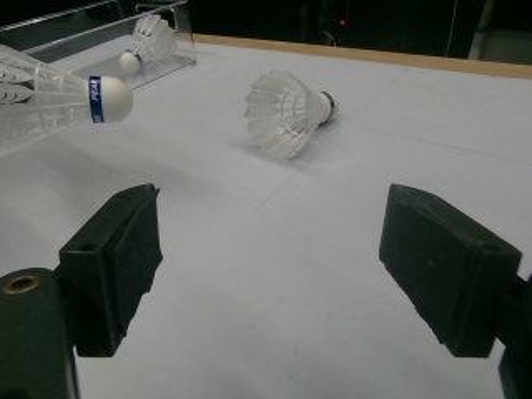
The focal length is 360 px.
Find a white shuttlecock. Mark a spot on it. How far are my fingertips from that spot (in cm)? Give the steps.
Where the fingertips would meet: pixel (270, 220), depth ≈ 11.2 cm
White shuttlecock: pixel (24, 98), depth ≈ 18.4 cm
Forward = object depth - fingertip depth = 18.4 - 11.2 = 7.2 cm
Right of the fingertips ≈ -12.0 cm
Down from the fingertips ≈ -5.8 cm
Total distance = √(forward² + right² + down²) = √(7.2² + (-12.0)² + (-5.8)²) = 15.1 cm
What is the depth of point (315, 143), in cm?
28.4
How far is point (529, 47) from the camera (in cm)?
126.0
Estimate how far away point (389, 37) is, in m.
1.666
